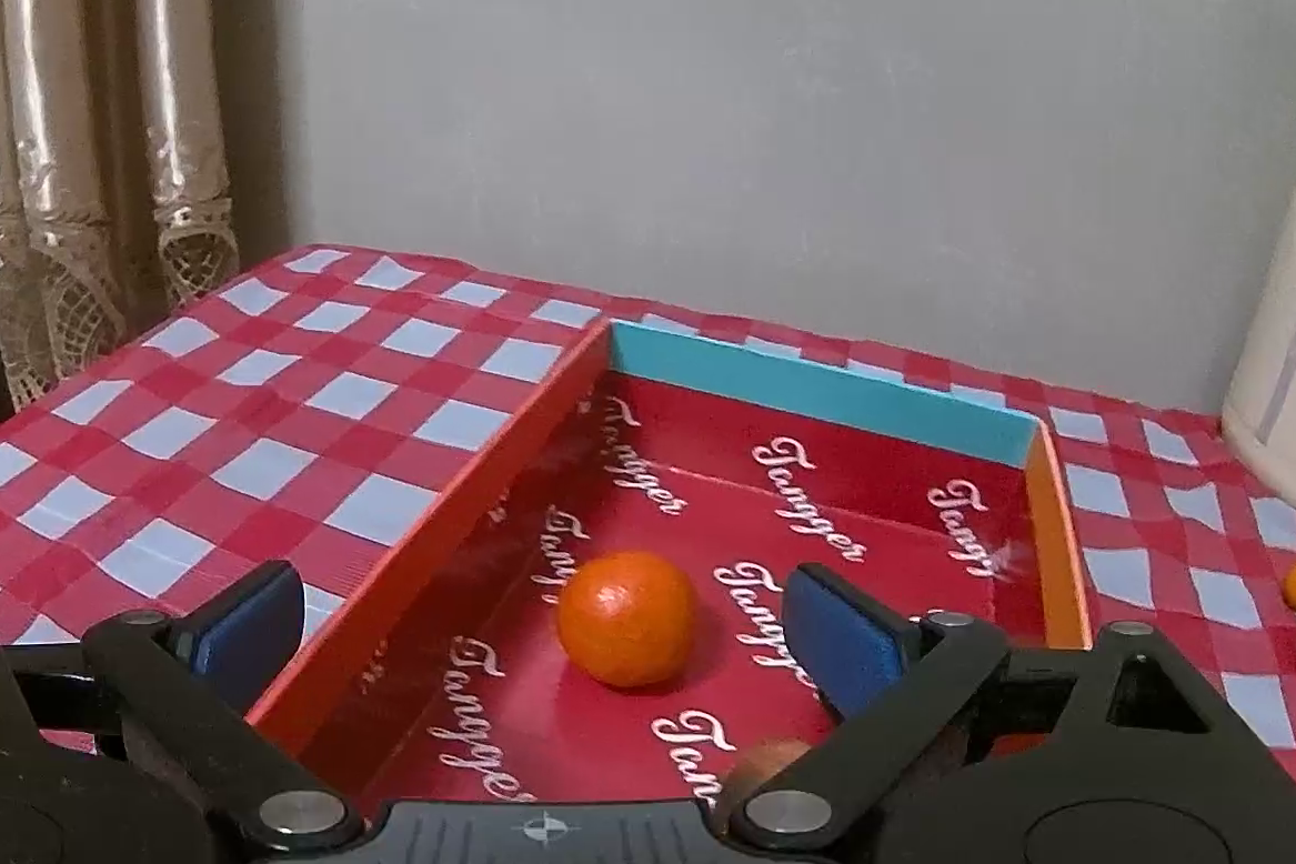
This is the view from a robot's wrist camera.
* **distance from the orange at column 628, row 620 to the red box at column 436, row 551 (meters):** 0.053
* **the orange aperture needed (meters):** 0.038
